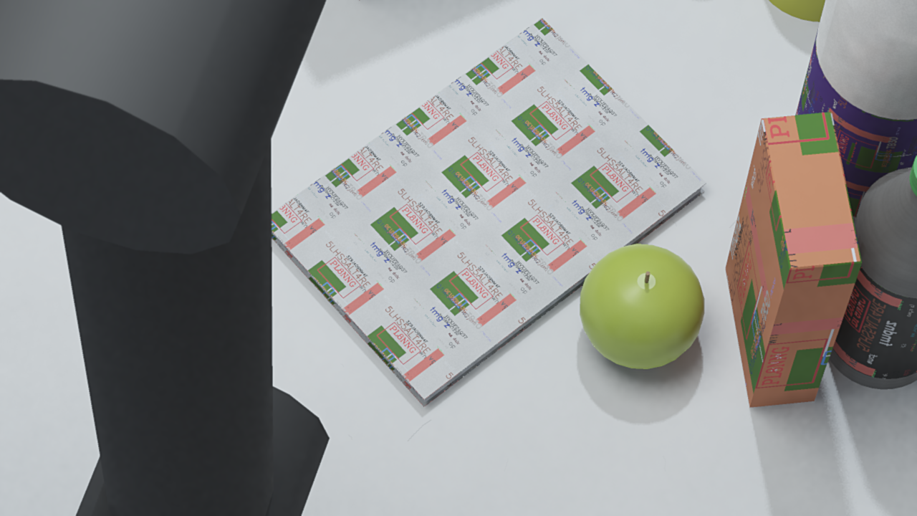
What is the depth value of the box @ <791, 259>?
1) 67 centimeters 2) 33 centimeters 3) 135 centimeters 4) 16 centimeters
3
Along the viewing direction, how far away is the book @ <482, 209>?
1) 71 centimeters 2) 155 centimeters
2
closer one? the spot at pixel <140, 166> / the spot at pixel <915, 198>
1) the spot at pixel <140, 166> 2) the spot at pixel <915, 198>
1
Tell me the distance from the viewpoint to the spot at pixel <796, 140>.
1) 87 centimeters 2) 138 centimeters 3) 34 centimeters 4) 55 centimeters
2
the spot at pixel <61, 54> vs the spot at pixel <233, 485>, which is further away
1) the spot at pixel <61, 54> 2) the spot at pixel <233, 485>
2
